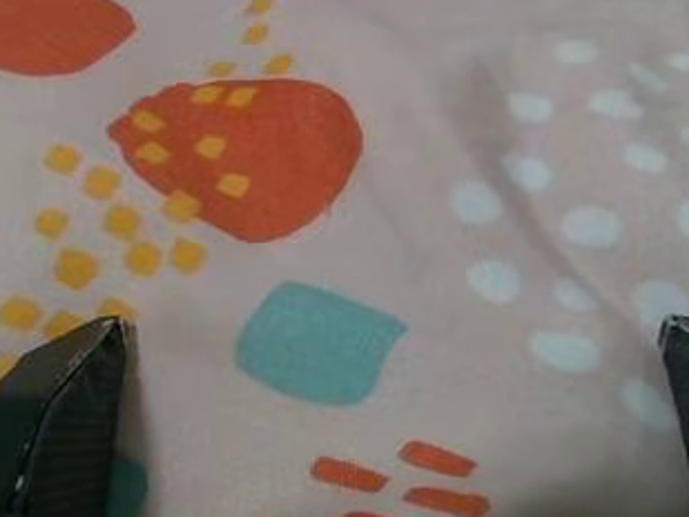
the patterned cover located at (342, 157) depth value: 0.127 m.
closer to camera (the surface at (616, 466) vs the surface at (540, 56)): The surface at (616, 466).
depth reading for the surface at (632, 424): 0.105 m.
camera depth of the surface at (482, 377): 0.108 m.
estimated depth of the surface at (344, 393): 0.108 m.
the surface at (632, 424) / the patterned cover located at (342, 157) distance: 0.052 m.
